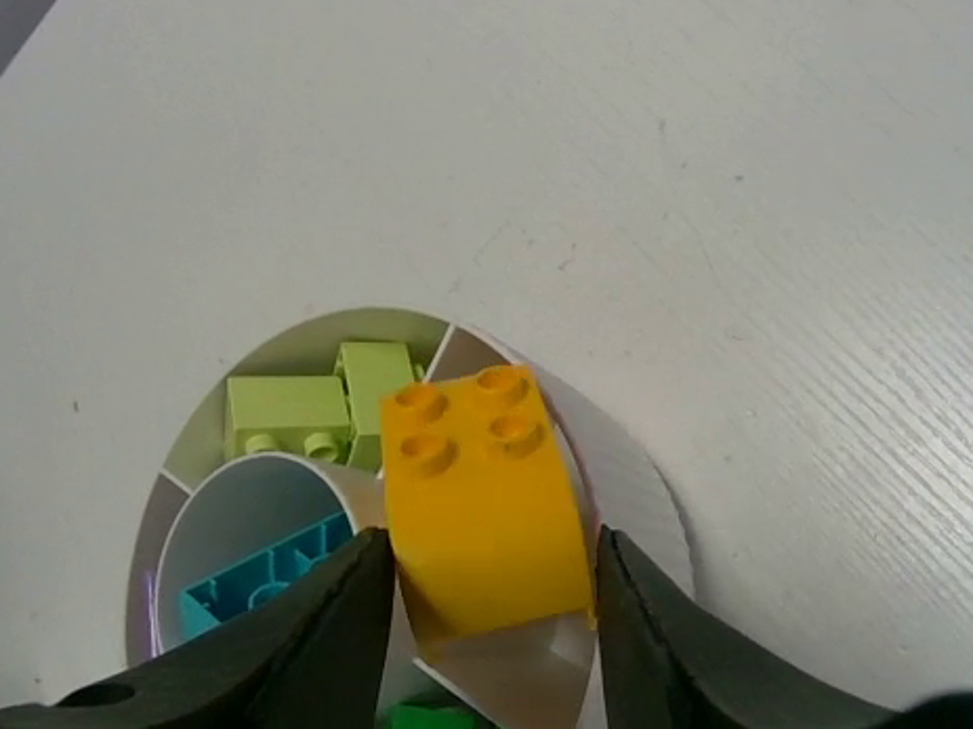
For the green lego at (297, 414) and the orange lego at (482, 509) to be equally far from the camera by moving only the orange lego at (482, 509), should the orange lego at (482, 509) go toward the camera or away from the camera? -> Away from the camera
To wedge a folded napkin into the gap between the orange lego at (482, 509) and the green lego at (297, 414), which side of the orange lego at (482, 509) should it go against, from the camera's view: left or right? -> Left
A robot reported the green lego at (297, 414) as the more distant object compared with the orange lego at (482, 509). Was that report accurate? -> Yes
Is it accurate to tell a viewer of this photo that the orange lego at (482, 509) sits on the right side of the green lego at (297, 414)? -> Yes
